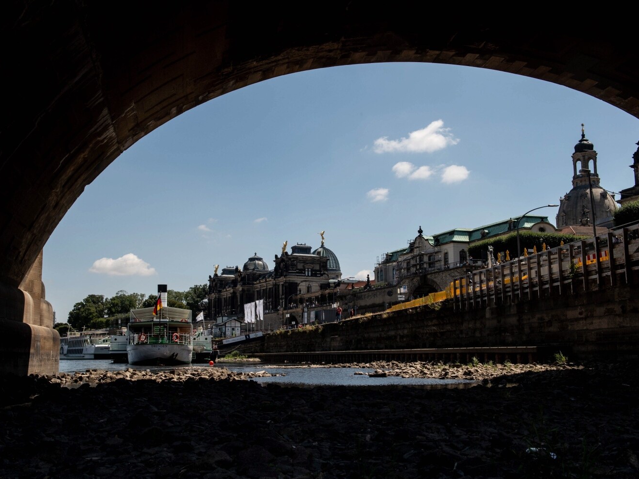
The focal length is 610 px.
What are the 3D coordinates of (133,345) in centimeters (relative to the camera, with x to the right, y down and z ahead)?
(-1507, 859, 4953)

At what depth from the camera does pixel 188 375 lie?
22.3m

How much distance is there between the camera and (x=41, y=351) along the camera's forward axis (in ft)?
58.6

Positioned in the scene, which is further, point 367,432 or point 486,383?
point 486,383

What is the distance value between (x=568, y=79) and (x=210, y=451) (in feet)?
46.5

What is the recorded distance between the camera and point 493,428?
8.08m

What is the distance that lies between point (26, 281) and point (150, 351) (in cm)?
3262

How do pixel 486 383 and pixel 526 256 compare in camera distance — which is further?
pixel 526 256

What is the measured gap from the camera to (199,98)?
49.0ft

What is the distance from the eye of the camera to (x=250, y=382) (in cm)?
1649

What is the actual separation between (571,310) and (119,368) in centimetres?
3250

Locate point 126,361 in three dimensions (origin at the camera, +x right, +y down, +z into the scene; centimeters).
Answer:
(-2285, 1445, 7211)

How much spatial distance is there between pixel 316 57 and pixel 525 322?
16825mm

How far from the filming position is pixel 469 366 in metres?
25.4

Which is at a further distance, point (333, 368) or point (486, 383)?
point (333, 368)

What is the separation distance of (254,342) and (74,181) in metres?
67.5

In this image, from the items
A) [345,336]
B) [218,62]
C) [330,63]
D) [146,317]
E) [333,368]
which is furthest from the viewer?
[146,317]

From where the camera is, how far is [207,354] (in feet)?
203

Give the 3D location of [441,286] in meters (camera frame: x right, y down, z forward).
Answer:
(15.59, 5.99, 77.59)

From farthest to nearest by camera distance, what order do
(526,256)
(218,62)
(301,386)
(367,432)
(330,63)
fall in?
(526,256) → (301,386) → (330,63) → (218,62) → (367,432)

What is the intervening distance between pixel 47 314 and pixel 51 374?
75.8 inches

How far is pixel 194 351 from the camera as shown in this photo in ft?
204

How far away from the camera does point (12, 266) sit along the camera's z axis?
14.1 metres
